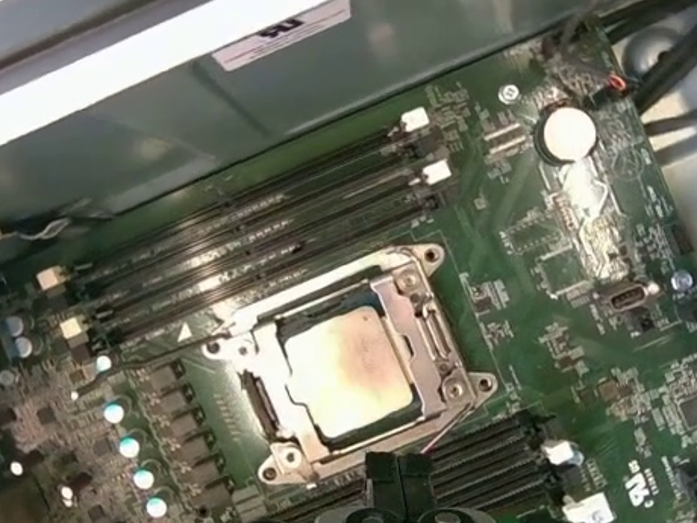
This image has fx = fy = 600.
[request] Find the depth of the spot at pixel (x=38, y=55). [cm] Round it.
[reply] approximately 9 cm
[request] Can you estimate how far the cpu cover seen at (x=446, y=350) is from the spot at pixel (x=71, y=164)? [cm] Round it.
[reply] approximately 15 cm
[request] What depth does the camera see the cpu cover seen at (x=446, y=350) at? [cm] Round it.
[reply] approximately 23 cm
